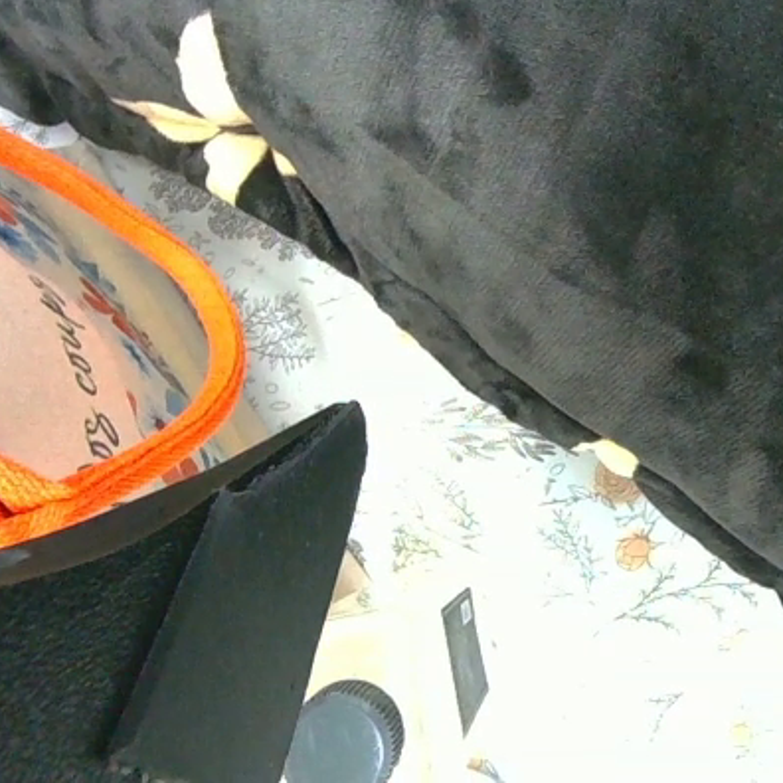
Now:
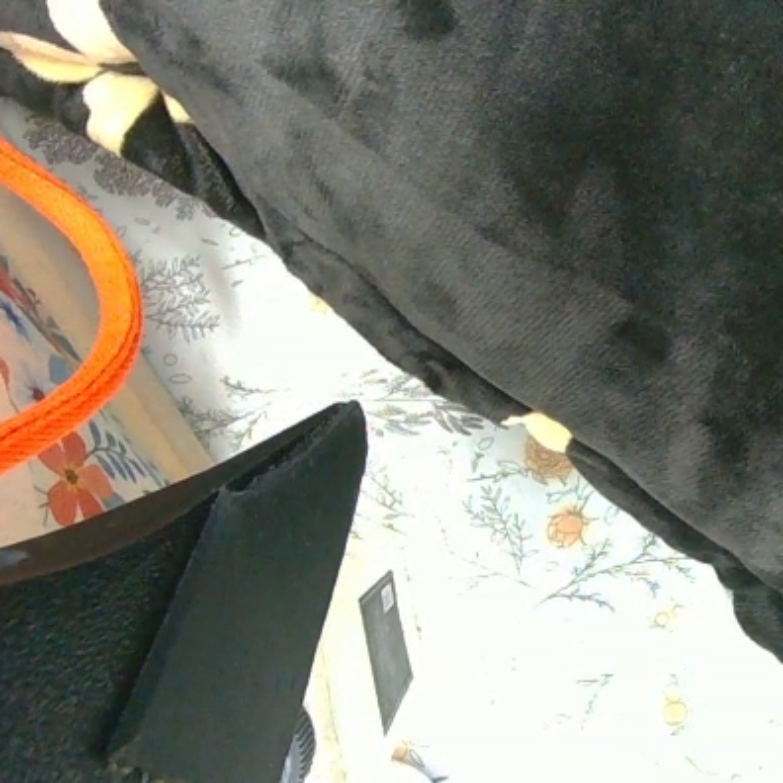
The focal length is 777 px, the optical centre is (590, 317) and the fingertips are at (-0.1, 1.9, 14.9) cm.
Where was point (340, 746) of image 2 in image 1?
[426, 740]
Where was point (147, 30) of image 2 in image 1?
[265, 100]
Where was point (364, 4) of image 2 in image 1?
[453, 76]
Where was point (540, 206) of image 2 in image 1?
[608, 250]
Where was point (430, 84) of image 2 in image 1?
[509, 143]
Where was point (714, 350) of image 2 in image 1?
[769, 381]
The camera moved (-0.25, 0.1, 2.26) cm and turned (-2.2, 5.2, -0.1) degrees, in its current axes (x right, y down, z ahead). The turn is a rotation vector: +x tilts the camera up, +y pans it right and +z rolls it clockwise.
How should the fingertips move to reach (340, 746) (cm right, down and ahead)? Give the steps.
In image 1: (426, 740)
Lens distortion: small
Corrected for the turn = (426, 740) rotated by (2.2, -5.2, 0.1) degrees = (354, 711)
Disparity in y = 711 - 746 = -35 px
Pixels from centre = 711 - 317 = 394 px
Depth = (focal length * move down - pixels from centre * move ahead) / disparity = (777 * 0.1 - 394 * 2.26) / (-35) = (77.7 - 890.44) / (-35) = -812.74 / (-35) = 23.2 cm
Right of the camera ~ -7.6 cm
Down from the camera ~ 13.0 cm
Offset = (right, down, depth) - fingertips = (-7.6, 13.0, 23.2) - (-0.1, 1.9, 14.9) = (-7.5, 11.1, 8.3) cm
Between the fingers? no
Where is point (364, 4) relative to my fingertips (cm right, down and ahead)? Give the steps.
In image 1: (453, 76)
Lens distortion: small
Corrected for the turn = (453, 76) rotated by (2.2, -5.2, 0.1) degrees = (377, 37)
Disparity in y = 37 - 4 = 33 px
Pixels from centre = 37 - 317 = -280 px
Depth = (focal length * move down - pixels from centre * move ahead) / disparity = (777 * 0.1 - (-280) * 2.26) / 33 = (77.7 - (-632.8)) / 33 = 710.5 / 33 = 21.5 cm
Right of the camera = (x - centre x) * depth / focal length = (364 - 590) * 21.5 / 777 = -6.3 cm
Down from the camera = (y - centre y) * depth / focal length = (4 - 317) * 21.5 / 777 = -8.7 cm
Offset = (right, down, depth) - fingertips = (-6.3, -8.7, 21.5) - (-0.1, 1.9, 14.9) = (-6.2, -10.6, 6.6) cm
Between the fingers? no
